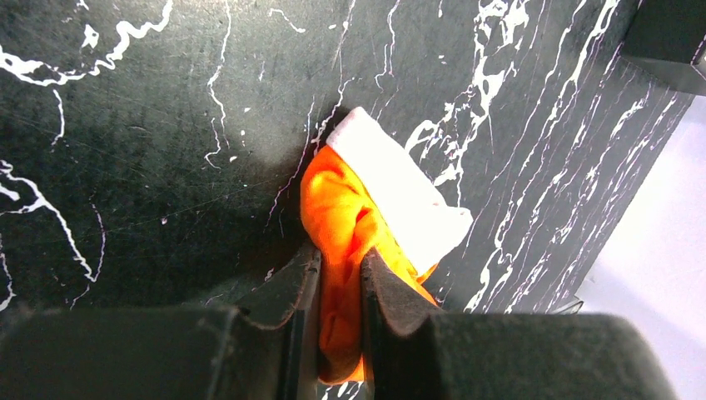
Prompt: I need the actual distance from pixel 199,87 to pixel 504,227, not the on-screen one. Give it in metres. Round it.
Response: 0.25 metres

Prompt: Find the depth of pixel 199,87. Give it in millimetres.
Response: 103 millimetres

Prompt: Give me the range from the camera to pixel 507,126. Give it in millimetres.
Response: 218 millimetres

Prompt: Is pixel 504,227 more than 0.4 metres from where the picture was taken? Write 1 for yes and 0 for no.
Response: 0

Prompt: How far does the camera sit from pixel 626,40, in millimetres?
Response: 265 millimetres

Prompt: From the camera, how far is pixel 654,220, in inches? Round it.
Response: 21 inches

